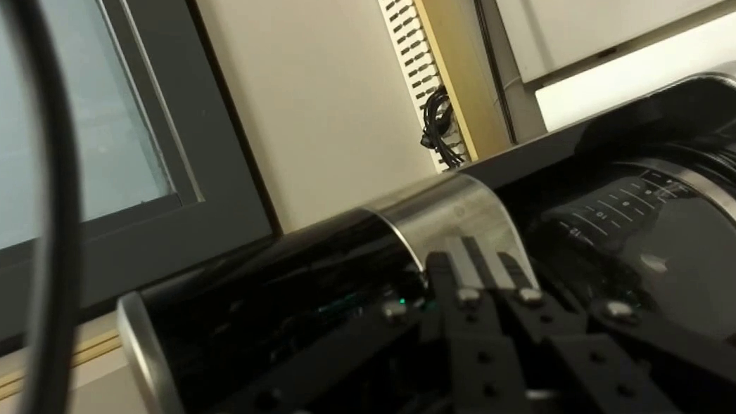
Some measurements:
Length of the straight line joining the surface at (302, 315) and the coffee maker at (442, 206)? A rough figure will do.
Best guess: 6 centimetres.
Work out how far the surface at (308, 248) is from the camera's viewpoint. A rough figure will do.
Estimated at 16 centimetres.
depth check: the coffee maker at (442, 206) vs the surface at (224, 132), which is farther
the surface at (224, 132)
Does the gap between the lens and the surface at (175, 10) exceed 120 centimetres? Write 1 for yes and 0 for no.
0
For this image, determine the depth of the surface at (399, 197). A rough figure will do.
It's 18 centimetres away.
